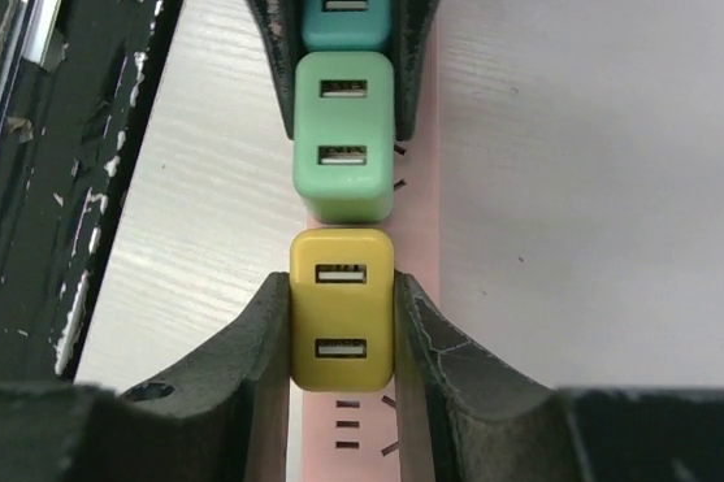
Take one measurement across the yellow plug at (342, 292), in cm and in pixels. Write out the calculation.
Physical size ≈ 4.0 cm
Opposite edges: (342, 228), (342, 391)
Size in the image = 391 − 228 = 163 px
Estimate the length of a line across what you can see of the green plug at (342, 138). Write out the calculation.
Physical size ≈ 2.6 cm
Opposite edges: (294, 138), (394, 138)
Size in the image = 394 − 294 = 100 px
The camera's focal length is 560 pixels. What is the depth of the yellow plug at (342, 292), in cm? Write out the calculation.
Distance from the camera = focal length × physical size ÷ size in the image = 560 × 4.0 ÷ 163 = 13.7 cm
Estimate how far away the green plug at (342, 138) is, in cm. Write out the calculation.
Distance from the camera = focal length × physical size ÷ size in the image = 560 × 2.6 ÷ 100 = 14.6 cm
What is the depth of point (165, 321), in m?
0.25
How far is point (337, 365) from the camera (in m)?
0.14
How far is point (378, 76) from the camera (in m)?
0.15
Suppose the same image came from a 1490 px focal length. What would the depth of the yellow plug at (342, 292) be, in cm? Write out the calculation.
Distance from the camera = focal length × physical size ÷ size in the image = 1490 × 4.0 ÷ 163 = 36.6 cm
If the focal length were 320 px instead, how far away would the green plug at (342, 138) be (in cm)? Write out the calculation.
Distance from the camera = focal length × physical size ÷ size in the image = 320 × 2.6 ÷ 100 = 8.3 cm
